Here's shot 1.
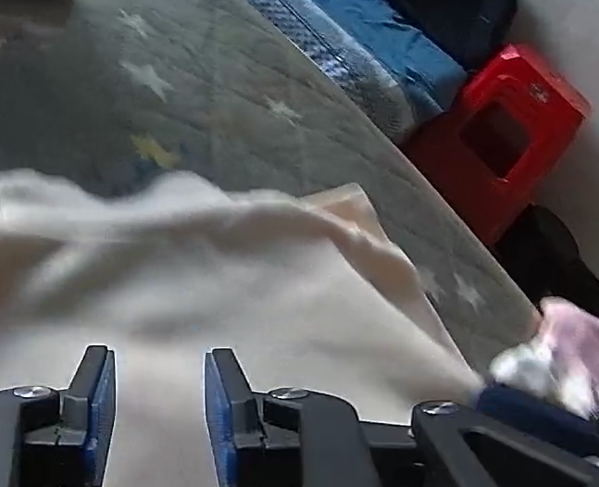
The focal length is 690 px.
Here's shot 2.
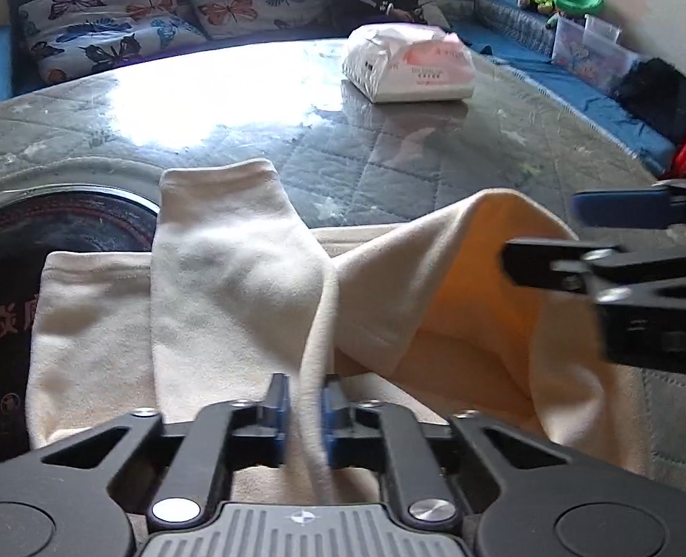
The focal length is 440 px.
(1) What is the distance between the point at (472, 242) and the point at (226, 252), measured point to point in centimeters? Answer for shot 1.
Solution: That's roughly 22.6 centimetres.
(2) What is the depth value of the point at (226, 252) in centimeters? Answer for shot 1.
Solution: About 25.7 centimetres.
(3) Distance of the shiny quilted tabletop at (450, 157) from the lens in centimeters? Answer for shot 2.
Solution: 34.5 centimetres.
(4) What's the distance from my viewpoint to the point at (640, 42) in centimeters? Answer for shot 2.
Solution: I'd estimate 147.1 centimetres.
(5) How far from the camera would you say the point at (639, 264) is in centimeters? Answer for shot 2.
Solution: Its depth is about 10.7 centimetres.
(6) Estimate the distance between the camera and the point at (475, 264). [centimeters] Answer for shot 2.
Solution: That's 18.2 centimetres.
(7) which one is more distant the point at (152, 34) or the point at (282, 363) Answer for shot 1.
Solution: Looks like the point at (152, 34).
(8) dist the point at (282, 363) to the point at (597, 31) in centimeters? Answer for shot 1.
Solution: Somewhere around 189.6 centimetres.
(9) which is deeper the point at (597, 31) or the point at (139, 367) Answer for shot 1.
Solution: The farther one is the point at (597, 31).
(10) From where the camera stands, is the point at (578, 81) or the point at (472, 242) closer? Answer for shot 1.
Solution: It looks like the point at (472, 242) is nearer.
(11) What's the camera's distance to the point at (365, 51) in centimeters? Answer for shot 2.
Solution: Maybe 38.5 centimetres.
